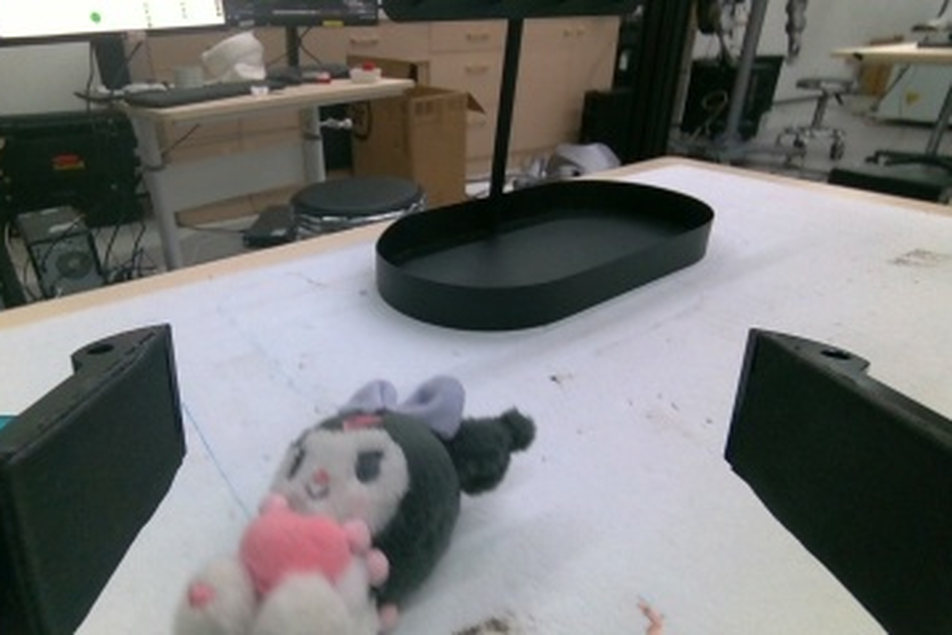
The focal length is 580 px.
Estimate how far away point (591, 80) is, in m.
3.220
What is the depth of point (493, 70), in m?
2.792
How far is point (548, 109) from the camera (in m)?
3.118
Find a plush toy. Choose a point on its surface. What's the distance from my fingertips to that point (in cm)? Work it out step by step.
Where the fingertips would meet: pixel (445, 355), depth ≈ 11.4 cm
Plush toy: pixel (374, 474), depth ≈ 17.1 cm
Ahead = object depth - fingertip depth = 17.1 - 11.4 = 5.7 cm
Right of the fingertips ≈ -1.6 cm
Down from the fingertips ≈ 3.9 cm
Total distance = √(ahead² + right² + down²) = √(5.7² + (-1.6)² + 3.9²) = 7.1 cm
